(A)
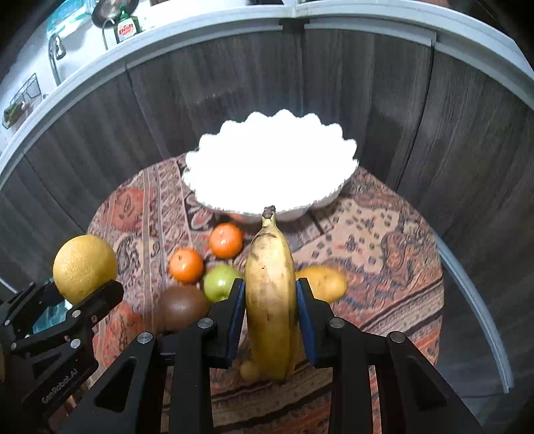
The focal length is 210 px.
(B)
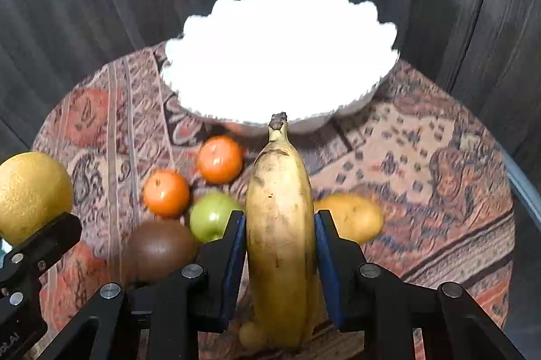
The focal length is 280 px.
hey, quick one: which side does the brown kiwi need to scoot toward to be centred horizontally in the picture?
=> Right
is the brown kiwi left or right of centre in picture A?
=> Left
